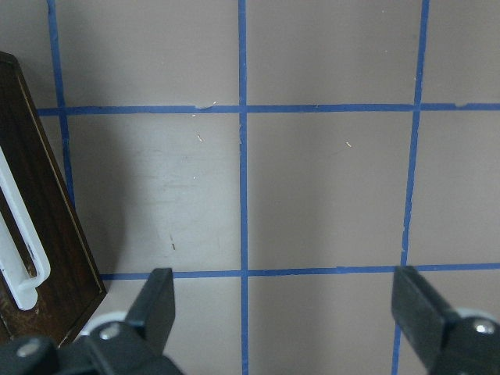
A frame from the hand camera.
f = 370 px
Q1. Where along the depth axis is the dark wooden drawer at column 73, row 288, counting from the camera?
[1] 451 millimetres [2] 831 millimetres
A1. 1

